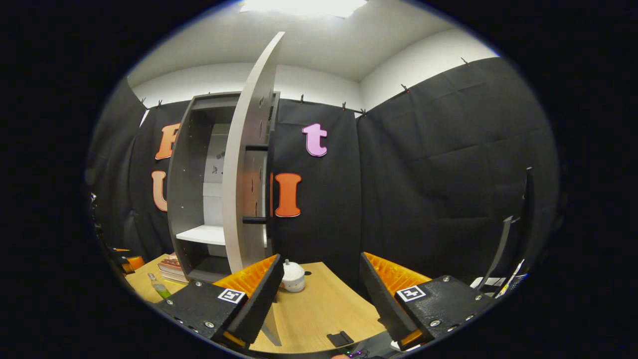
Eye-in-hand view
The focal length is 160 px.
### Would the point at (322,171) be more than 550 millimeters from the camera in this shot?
Yes

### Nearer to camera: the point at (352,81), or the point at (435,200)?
The point at (435,200)

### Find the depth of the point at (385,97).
1560 millimeters

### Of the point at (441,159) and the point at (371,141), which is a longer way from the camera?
The point at (371,141)

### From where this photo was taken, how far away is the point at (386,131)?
1105 millimeters

